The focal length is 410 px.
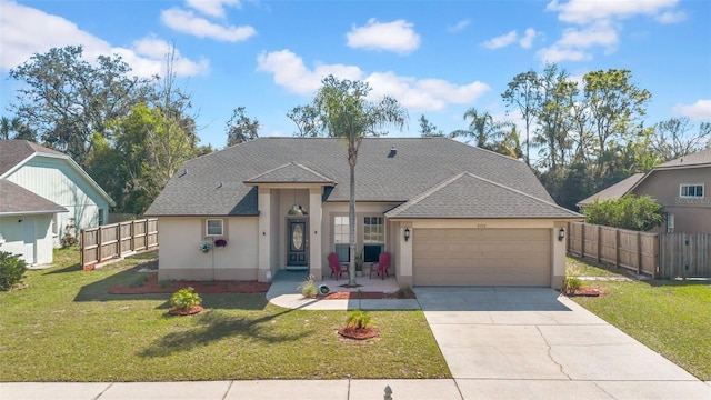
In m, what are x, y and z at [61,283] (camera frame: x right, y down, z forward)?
(-10.05, 2.87, 13.98)

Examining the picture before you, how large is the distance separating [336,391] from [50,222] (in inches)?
727

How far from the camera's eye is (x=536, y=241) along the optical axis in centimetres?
1321

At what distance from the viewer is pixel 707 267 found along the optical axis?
1470cm

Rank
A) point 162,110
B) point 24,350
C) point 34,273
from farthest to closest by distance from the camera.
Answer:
point 162,110
point 34,273
point 24,350

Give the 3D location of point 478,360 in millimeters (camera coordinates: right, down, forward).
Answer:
(2324, 3039, 7738)

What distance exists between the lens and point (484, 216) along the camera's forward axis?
12.8m

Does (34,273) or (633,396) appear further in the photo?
(34,273)

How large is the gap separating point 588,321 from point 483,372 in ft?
14.7

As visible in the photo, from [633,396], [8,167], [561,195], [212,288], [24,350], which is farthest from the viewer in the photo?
[561,195]

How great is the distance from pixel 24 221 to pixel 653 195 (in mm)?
30829

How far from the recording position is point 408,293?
40.2 ft

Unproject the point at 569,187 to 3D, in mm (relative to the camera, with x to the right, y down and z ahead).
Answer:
(17279, -1032, 33031)

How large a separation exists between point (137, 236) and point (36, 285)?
255 inches

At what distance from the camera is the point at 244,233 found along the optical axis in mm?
14297

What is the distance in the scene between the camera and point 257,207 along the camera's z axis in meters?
14.3

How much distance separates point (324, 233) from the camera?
15078 millimetres

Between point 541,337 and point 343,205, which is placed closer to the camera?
point 541,337

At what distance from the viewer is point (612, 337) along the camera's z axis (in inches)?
356

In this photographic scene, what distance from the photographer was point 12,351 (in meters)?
8.02

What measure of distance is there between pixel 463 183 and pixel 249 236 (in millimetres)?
7794

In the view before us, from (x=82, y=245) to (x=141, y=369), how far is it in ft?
37.8

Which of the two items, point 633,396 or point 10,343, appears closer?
point 633,396
